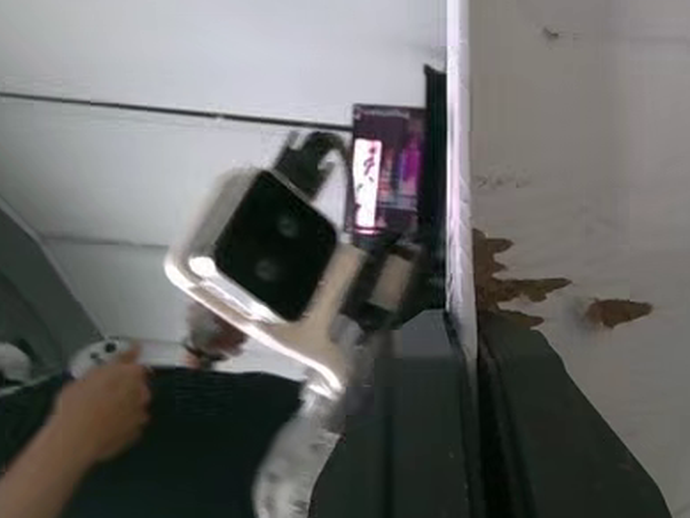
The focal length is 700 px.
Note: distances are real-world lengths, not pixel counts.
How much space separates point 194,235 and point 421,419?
0.585ft

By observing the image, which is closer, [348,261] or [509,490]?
[509,490]

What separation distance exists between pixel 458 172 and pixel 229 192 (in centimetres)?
14.8

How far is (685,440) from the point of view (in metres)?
0.112

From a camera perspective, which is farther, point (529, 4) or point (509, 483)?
point (529, 4)

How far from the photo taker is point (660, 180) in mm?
128

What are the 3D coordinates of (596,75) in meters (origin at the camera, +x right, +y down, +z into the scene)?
(0.050, -0.036, 0.135)

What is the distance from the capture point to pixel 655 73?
0.136 m

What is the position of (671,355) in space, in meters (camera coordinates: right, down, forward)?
(0.056, 0.017, 0.116)

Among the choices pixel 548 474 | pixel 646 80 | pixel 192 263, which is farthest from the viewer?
pixel 192 263

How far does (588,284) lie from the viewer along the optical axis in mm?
120

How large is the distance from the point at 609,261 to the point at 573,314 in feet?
0.041

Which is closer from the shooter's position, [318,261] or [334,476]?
[334,476]

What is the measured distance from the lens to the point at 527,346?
8.0 cm

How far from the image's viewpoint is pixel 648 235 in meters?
0.124

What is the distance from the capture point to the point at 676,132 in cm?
13.2

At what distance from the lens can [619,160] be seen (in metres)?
0.130

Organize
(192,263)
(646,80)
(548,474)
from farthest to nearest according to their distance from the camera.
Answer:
(192,263) → (646,80) → (548,474)

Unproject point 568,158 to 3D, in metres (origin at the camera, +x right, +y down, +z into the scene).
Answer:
(0.042, -0.019, 0.130)

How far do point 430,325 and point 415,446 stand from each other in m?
0.022

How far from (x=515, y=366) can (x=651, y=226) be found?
0.208ft

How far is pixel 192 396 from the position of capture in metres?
0.890
